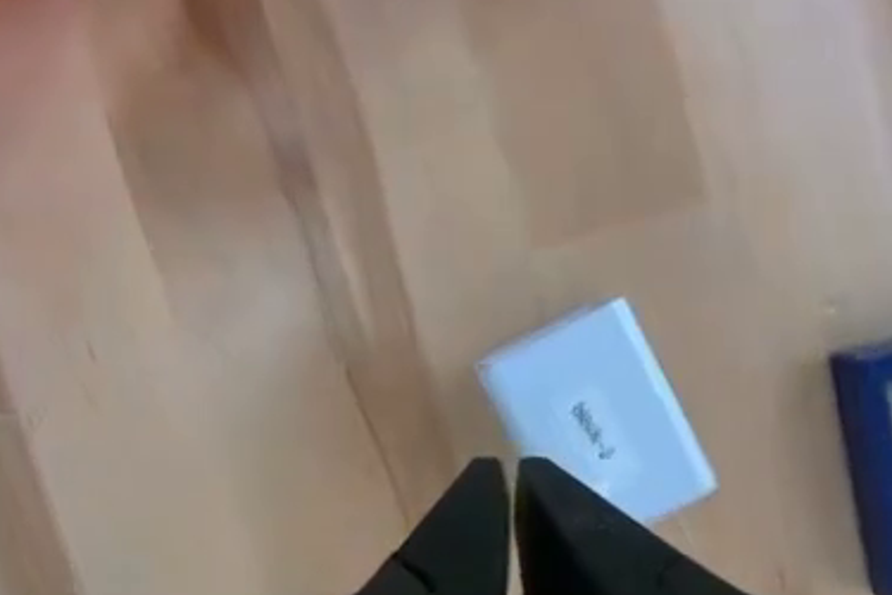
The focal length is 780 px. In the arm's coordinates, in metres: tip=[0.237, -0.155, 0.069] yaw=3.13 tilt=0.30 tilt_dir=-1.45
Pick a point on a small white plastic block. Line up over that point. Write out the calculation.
Small white plastic block: pixel (600, 410)
Going straight down, the gripper lands at: (509, 434)
Gap right in the image ~ 0.020 m
Gap up in the image ~ 0.006 m
Image right, in the arm's axes = (cos(yaw), sin(yaw)) = (cos(3.13), sin(3.13)) = (-1.000, 0.012)
Image up, in the arm's axes = (-sin(yaw), cos(yaw)) = (-0.012, -1.000)
Move = gap right * image right + gap up * image up = 0.020 * (-1.000, 0.012) + 0.006 * (-0.012, -1.000) = (-0.020, -0.006) m
Target = tip + move = (0.237, -0.155) + (-0.020, -0.006) = (0.217, -0.161) m
Distance to move = sqrt((-0.020)**2 + (-0.006)**2) = 0.021 m
Lined up before the move (within 0.02 m)? 0.021 >= 0.02, so no
